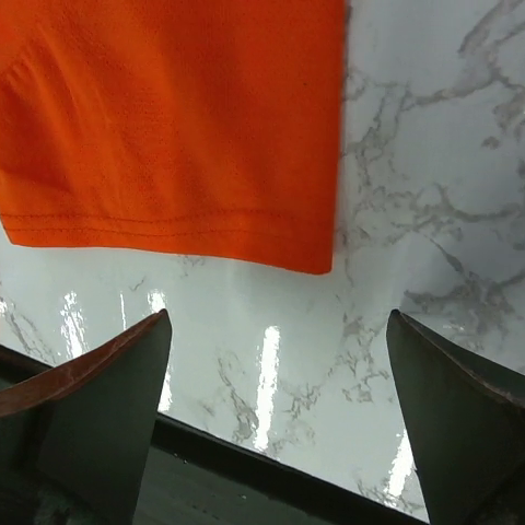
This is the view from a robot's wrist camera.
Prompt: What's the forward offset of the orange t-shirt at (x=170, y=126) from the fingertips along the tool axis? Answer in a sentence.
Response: In the gripper's forward direction, the gap from the tips to the orange t-shirt measures 2.1 inches.

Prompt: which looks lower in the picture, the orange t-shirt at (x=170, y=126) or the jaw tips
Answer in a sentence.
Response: The jaw tips are lower in the picture.

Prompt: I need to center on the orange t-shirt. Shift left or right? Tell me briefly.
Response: The orange t-shirt lies to the gripper's left.

